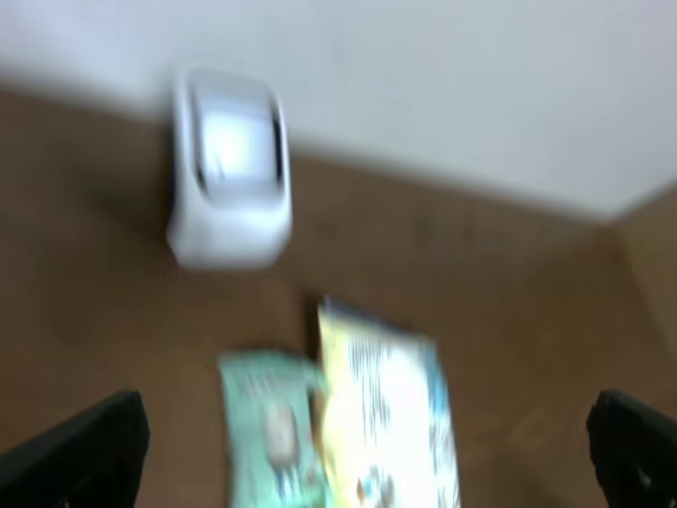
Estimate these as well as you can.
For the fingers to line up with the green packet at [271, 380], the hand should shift 7 cm to the left.
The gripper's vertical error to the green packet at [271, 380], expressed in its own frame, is 15 cm down.
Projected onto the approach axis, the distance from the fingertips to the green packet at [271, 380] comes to 18 cm.
